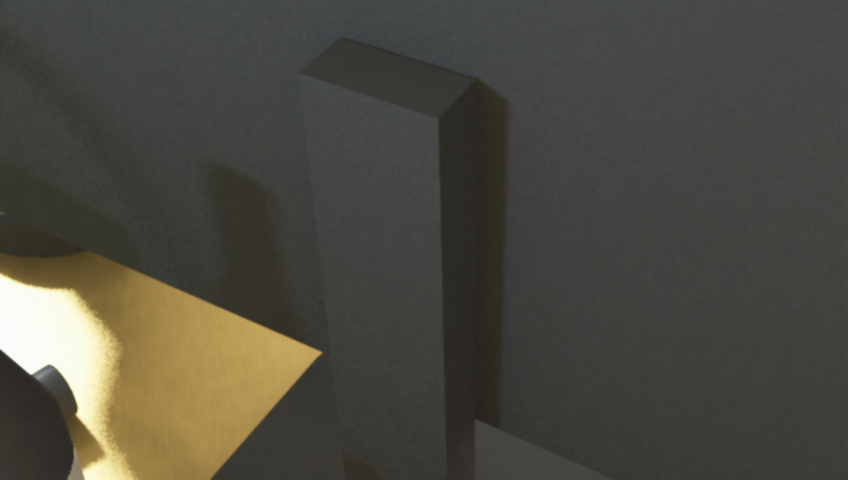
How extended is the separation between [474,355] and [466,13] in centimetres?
15.9

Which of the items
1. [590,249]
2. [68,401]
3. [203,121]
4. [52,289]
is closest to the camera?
[590,249]

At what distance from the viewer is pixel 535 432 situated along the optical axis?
0.508m

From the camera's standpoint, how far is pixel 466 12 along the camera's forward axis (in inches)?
15.40

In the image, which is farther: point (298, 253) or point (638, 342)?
point (298, 253)

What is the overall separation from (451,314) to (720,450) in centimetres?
11.3

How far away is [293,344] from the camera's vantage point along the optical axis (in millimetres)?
700

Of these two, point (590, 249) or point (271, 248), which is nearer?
point (590, 249)

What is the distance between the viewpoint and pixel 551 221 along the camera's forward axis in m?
0.428

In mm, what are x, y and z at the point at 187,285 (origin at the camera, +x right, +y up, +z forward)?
(-114, -22, 583)

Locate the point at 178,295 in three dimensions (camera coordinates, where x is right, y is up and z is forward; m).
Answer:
(-0.149, -0.034, 0.733)

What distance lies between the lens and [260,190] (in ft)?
1.663

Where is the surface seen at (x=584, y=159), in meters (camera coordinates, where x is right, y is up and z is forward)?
(0.054, 0.027, 0.403)

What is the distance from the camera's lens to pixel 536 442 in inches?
20.14

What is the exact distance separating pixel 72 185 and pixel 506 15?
11.17 inches

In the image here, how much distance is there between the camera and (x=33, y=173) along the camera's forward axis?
0.596 metres

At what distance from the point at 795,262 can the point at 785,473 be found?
10.0 cm

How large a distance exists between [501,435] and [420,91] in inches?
11.09

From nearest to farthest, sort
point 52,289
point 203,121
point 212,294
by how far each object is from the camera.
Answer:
point 203,121
point 212,294
point 52,289

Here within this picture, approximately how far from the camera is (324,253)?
1.523 ft

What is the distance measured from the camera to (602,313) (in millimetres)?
443

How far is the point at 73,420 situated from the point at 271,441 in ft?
0.379

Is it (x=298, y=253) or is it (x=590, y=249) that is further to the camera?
(x=298, y=253)
